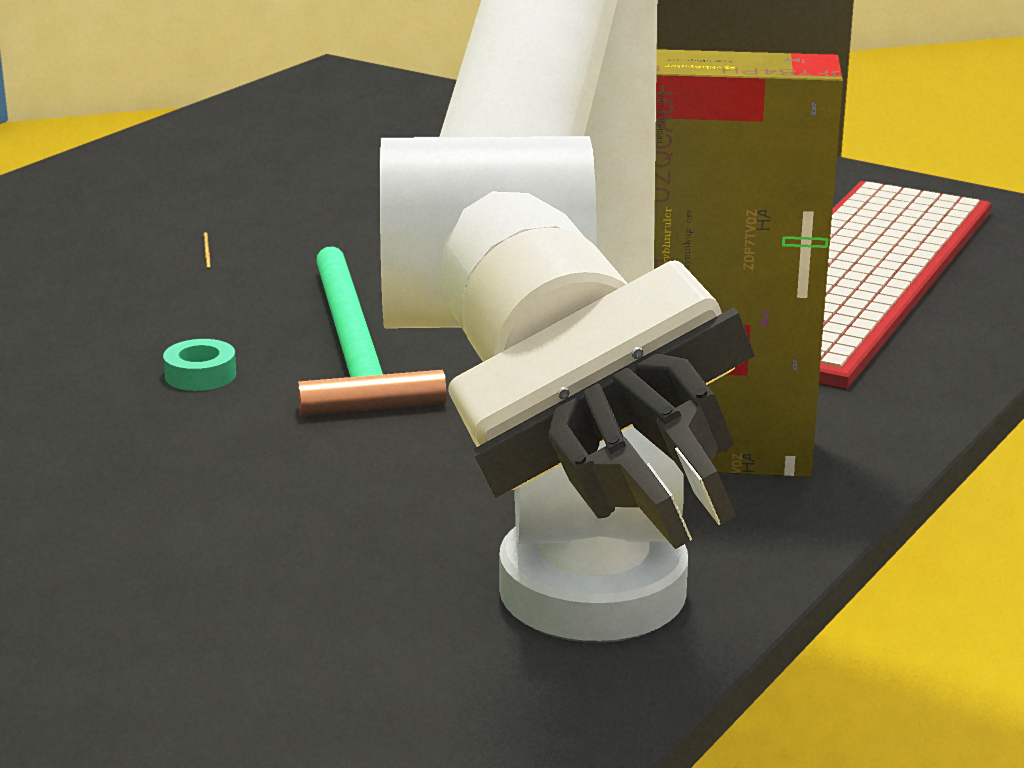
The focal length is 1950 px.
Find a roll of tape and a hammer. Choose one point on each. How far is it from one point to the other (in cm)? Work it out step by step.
Roll of tape: pixel (199, 364), depth ≈ 151.2 cm
Hammer: pixel (361, 359), depth ≈ 150.6 cm
Difference across the image ≈ 12.6 cm
Depth difference = 151.2 - 150.6 = 0.6 cm
Total distance = √(difference across the image² + depth difference²) = √(12.6² + 0.6²) = 12.6 cm
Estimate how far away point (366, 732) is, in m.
1.112
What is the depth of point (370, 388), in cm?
146.7
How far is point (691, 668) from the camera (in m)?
1.171
